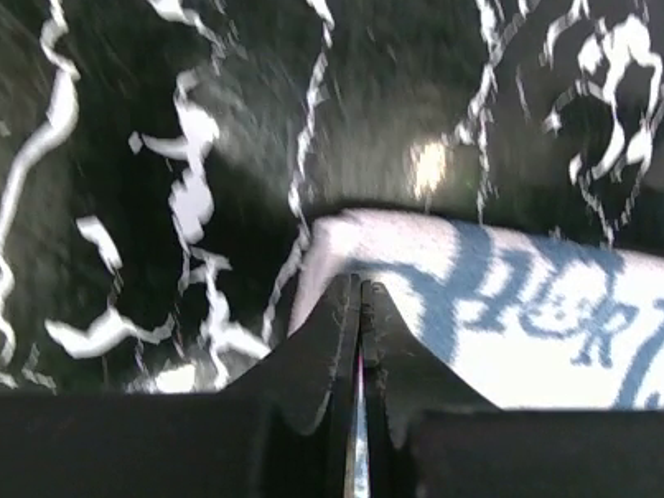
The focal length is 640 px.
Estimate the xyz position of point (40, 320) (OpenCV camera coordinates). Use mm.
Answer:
(-60, 15, 136)

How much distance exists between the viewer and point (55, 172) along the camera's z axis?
12.8cm

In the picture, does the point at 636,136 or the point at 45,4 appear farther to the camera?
the point at 636,136

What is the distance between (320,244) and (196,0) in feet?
0.191

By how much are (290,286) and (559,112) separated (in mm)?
84

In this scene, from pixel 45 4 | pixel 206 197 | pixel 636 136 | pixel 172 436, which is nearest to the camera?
pixel 172 436

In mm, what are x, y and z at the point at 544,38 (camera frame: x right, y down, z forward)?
(54, -53, 158)

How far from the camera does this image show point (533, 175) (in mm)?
169

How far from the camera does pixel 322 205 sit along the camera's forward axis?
15.0 centimetres

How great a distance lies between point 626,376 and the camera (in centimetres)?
19.6

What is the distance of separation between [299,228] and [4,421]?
0.115m

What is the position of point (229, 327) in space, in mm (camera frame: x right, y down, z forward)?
(-23, 18, 151)

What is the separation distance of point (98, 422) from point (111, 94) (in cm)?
10.4

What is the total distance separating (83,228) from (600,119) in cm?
13.4

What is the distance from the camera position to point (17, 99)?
0.399 feet

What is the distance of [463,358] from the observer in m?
0.096

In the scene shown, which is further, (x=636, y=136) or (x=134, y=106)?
(x=636, y=136)

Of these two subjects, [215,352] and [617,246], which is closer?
[215,352]

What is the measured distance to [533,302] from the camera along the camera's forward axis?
0.559 feet

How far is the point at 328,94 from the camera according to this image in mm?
143

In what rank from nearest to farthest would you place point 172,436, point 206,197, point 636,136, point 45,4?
point 172,436
point 45,4
point 206,197
point 636,136

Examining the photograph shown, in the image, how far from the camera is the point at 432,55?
5.84 inches
